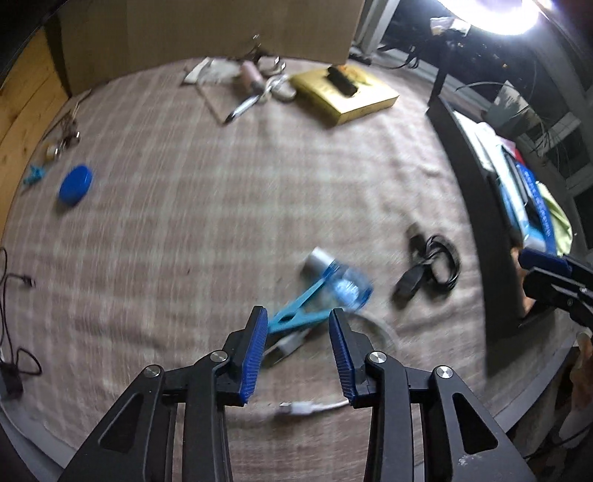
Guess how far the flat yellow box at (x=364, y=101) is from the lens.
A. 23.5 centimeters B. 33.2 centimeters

A

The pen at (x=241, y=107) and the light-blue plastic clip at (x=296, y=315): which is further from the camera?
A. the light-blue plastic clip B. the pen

B

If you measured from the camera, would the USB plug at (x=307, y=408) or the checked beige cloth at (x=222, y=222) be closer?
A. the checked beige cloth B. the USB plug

B

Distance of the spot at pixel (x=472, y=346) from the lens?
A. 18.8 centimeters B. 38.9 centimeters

A

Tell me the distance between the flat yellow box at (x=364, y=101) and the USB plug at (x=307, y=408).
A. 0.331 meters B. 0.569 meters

A

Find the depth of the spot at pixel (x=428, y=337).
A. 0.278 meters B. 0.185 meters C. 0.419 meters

B

